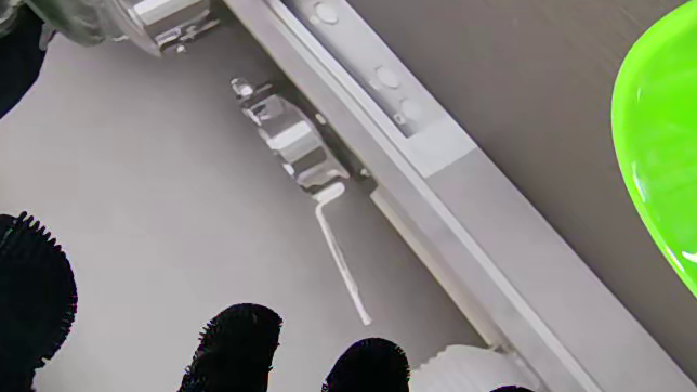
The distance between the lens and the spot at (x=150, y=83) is 56.5 centimetres.
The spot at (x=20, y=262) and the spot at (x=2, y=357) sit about 1.4 centimetres from each other.
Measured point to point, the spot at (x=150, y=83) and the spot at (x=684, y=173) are 47.0 centimetres apart.
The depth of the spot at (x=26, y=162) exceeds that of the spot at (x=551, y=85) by 15.3 centimetres.
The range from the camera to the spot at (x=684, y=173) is 22.9 centimetres.
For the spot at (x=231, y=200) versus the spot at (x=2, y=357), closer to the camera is the spot at (x=2, y=357).
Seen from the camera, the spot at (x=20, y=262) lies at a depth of 7.1 centimetres.
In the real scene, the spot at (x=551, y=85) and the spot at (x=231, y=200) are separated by 27.0 centimetres, point to point.
